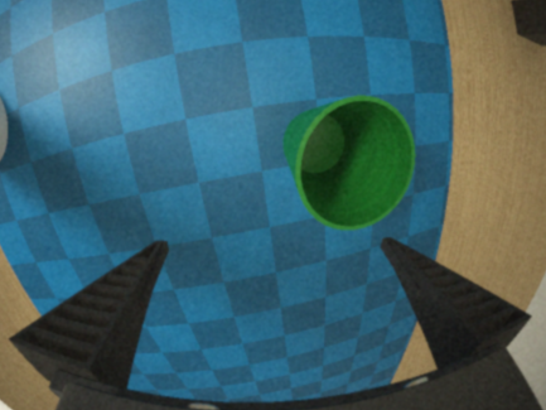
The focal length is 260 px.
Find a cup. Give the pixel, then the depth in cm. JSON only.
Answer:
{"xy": [351, 160], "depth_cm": 22.1}

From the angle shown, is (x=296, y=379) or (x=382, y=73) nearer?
(x=382, y=73)

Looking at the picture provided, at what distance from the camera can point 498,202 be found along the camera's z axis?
152.8 centimetres

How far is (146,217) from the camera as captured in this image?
225 millimetres

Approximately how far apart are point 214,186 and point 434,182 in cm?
24.9

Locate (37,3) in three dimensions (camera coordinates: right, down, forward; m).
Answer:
(-0.216, -0.185, 0.119)

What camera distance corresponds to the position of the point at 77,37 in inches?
5.85

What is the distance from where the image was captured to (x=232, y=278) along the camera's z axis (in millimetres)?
269

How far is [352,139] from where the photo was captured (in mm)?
217

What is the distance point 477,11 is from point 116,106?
6.218 ft

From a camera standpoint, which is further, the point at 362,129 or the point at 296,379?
the point at 296,379

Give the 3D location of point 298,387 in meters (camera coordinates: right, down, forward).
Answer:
(0.050, 0.328, 0.396)

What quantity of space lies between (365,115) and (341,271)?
0.186m

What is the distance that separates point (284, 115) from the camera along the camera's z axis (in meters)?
0.215

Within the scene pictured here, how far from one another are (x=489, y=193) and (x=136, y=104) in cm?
211.0

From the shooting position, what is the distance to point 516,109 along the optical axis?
1.254 metres

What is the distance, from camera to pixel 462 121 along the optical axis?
1.189 meters

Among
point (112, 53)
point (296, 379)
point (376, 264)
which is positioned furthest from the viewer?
point (296, 379)
